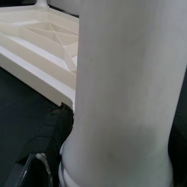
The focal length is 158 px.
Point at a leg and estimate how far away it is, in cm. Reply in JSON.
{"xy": [127, 97], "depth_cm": 5.5}
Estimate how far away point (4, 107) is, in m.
0.233
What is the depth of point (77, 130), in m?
0.064
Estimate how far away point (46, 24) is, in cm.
45.7
